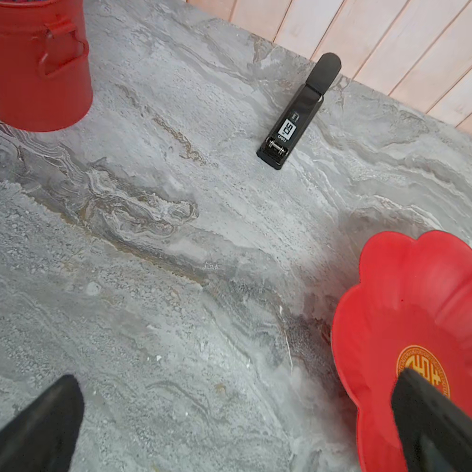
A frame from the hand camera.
How far ahead along the tool axis is the fruit bowl at 430,314 from the TCP? Report lengths in cm.
18.8 cm
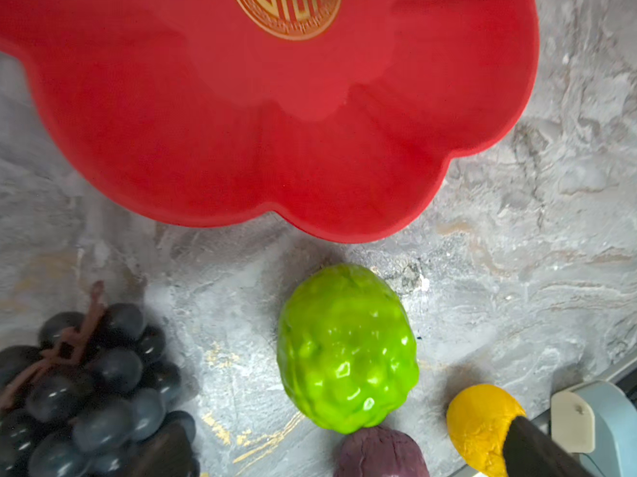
How far ahead along the tool axis is the green fruit at 346,343 from the TCP? Report lengths in cm.
4.1 cm
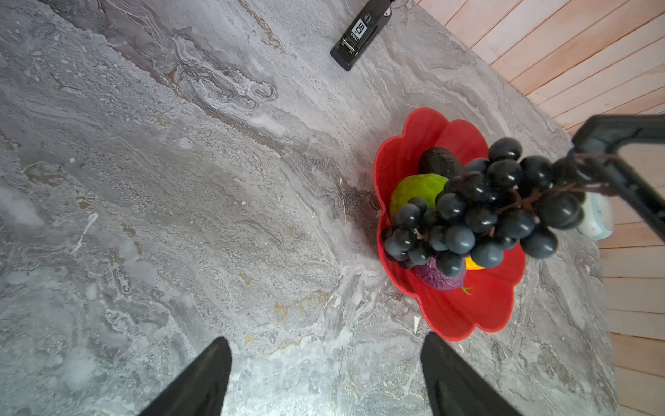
How far ahead along the tool axis is the red bowl at 455,311 from the TCP? Report lengths in cm.
14.7 cm
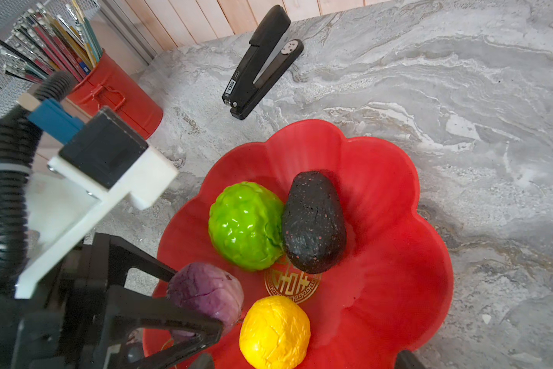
How far ahead along the tool axis is the fruit bowl at 376,304 from the TCP? Report lengths in cm.
8.8 cm
